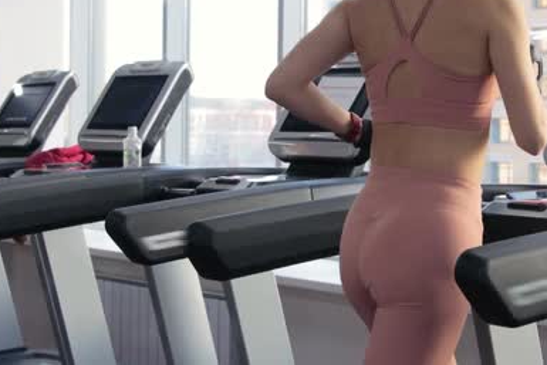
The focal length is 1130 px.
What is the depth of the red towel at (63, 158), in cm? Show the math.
Edge pixels: (25, 161), (93, 158)
True span: about 22.1 cm
Span in pixels = sqrt((93 - 25)^2 + (161 - 158)^2) = 68 px
Depth = focal length * true span / span in pixels = 1130 * 22.1 / 68 = 367.2 cm
